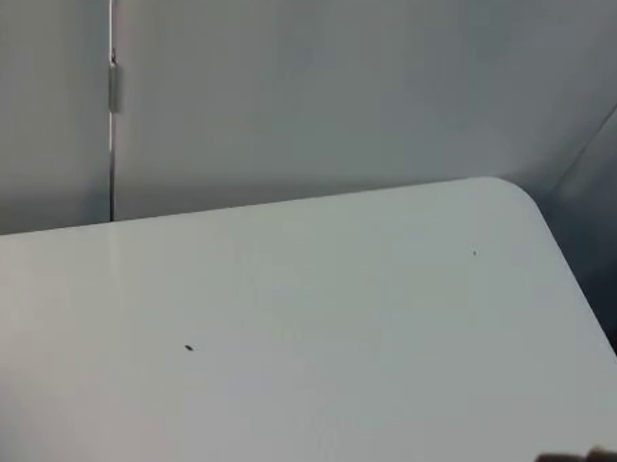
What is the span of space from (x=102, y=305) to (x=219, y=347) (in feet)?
0.287

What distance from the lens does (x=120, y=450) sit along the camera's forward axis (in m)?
0.519

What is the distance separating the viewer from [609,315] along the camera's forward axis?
103.8 centimetres

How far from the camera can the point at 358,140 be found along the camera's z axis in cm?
64.3

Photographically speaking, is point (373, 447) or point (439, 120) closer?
point (373, 447)

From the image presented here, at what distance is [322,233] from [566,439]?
23.3cm

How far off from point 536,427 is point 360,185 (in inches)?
9.32

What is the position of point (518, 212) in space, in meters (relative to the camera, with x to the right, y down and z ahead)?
(0.174, -0.015, 0.703)

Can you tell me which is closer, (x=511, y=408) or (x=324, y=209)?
(x=511, y=408)

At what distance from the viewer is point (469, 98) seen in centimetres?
63.1

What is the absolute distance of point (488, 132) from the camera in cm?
67.2

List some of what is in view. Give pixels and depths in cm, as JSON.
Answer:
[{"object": "partition wall", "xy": [313, 61], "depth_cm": 56.2}]

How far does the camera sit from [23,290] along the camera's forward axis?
0.570 m

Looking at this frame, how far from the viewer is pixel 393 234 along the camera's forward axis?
66.3cm

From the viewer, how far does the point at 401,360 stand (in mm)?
599

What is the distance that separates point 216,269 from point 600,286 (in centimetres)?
53.2

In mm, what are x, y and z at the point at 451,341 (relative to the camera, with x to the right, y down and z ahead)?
(106, 82, 617)

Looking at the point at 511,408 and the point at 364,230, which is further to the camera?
the point at 364,230
